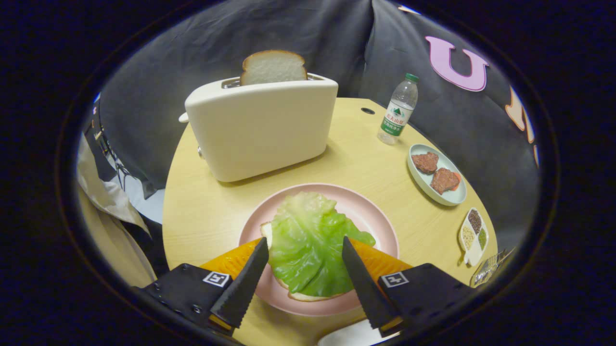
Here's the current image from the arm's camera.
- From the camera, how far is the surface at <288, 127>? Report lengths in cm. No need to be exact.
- Roughly 21 centimetres.
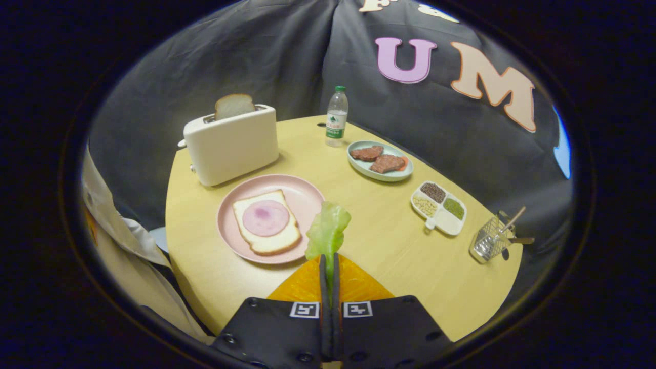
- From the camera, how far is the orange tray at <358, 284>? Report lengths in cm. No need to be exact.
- Roughly 9 centimetres.
